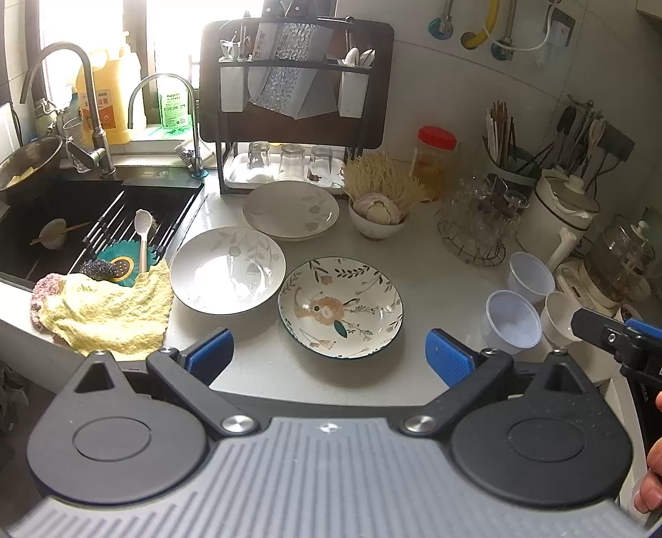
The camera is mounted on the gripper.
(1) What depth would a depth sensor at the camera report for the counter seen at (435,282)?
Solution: 21.2 inches
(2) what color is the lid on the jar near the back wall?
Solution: Red
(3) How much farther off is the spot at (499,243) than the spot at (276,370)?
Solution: 10.0 inches
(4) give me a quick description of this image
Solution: A robot gripper faces a kitchen counter with plates, cups, glasses and utensils on it, next to a dark sink under a window.
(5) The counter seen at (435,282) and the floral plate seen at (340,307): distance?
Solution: 7.5 inches
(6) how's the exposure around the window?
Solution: The window is blown out by bright daylight.
